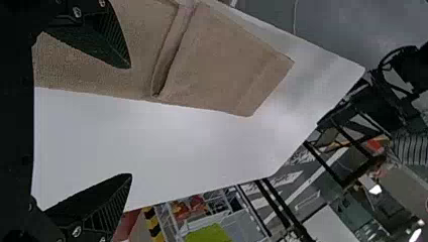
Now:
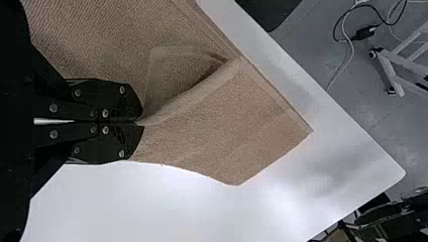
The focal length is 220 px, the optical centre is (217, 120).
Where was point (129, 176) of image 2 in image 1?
[168, 137]
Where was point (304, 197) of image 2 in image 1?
[292, 111]
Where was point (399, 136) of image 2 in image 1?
[369, 29]
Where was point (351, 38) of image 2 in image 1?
out of view
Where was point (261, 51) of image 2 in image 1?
[236, 23]
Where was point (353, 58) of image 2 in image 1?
out of view
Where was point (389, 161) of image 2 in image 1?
[349, 64]
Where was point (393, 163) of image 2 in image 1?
[353, 65]
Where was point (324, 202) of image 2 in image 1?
[308, 109]
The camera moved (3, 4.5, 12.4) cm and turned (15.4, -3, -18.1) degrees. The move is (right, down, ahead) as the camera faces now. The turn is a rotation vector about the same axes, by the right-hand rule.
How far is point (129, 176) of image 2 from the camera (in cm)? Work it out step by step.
In image 1: (168, 137)
Lens distortion: small
With the camera's turn undone = (168, 137) rotated by (-15.4, 3, 18.1) degrees = (165, 182)
Disparity in x = 165 - 129 = 36 px
Pixels from centre = 165 - 217 = -52 px
Depth = (focal length * move right - pixels from centre * move ahead) / disparity = (220 * 3 - (-52) * 12.4) / 36 = (660 - (-644.8)) / 36 = 1304.8 / 36 = 36.2 cm
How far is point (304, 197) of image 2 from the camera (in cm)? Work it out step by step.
In image 1: (292, 111)
Lens distortion: small
With the camera's turn undone = (292, 111) rotated by (-15.4, 3, 18.1) degrees = (298, 198)
Disparity in x = 298 - 304 = -6 px, too small to triangulate
Depth: about 53.5 cm
